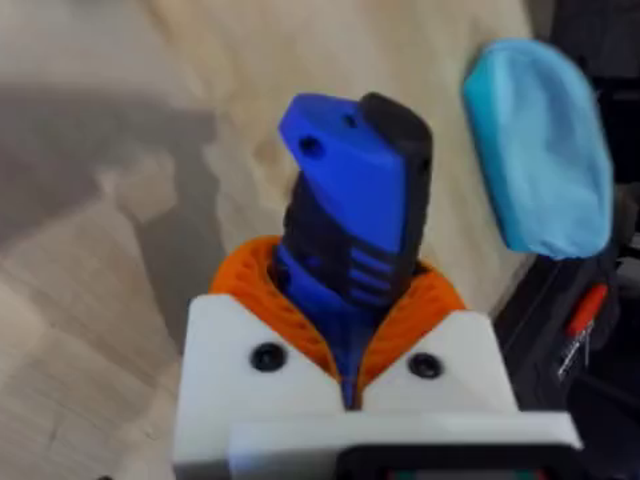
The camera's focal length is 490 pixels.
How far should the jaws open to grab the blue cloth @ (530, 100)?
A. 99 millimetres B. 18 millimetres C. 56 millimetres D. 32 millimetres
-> A
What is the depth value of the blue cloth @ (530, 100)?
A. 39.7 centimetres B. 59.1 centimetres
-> A
